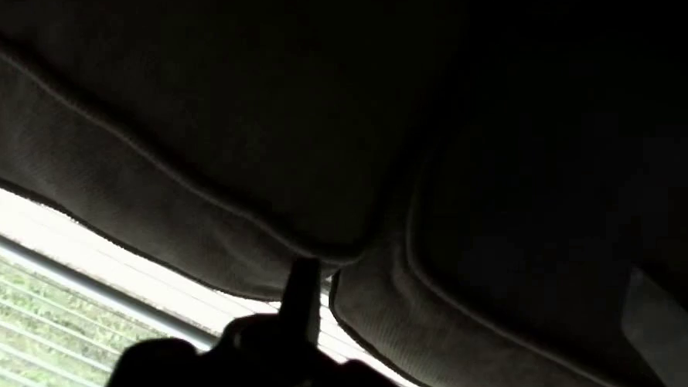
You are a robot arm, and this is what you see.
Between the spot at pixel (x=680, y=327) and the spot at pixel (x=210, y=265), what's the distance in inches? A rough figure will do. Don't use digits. Eleven inches
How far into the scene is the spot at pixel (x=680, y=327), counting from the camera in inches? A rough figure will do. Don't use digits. Five inches
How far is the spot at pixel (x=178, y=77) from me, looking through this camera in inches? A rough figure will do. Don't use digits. Eleven inches
